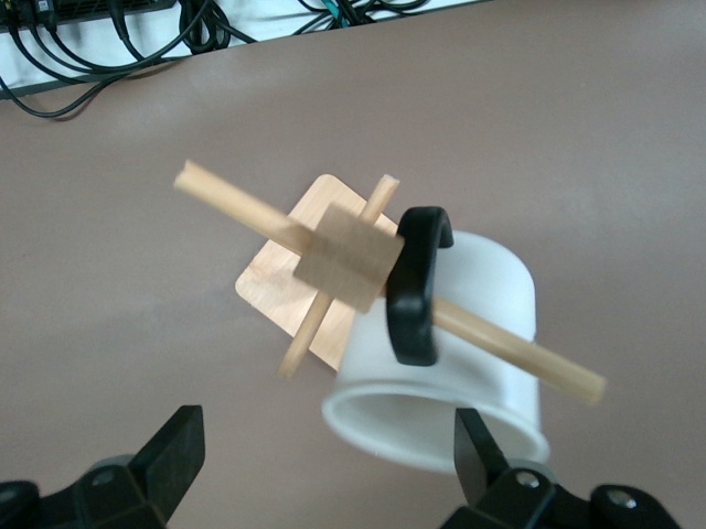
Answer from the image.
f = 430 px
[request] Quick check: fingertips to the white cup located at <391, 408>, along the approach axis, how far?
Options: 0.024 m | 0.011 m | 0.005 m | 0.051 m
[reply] 0.051 m
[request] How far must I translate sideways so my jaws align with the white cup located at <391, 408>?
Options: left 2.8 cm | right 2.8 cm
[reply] right 2.8 cm
